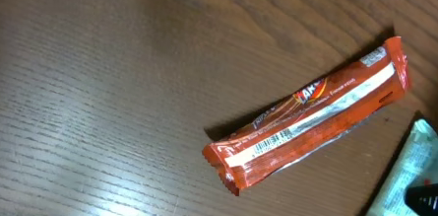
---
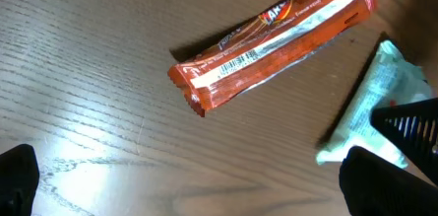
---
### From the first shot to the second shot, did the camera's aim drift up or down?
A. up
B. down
B

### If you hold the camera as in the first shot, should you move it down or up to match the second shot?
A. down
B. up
A

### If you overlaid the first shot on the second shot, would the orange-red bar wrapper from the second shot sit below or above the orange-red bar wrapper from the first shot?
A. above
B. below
A

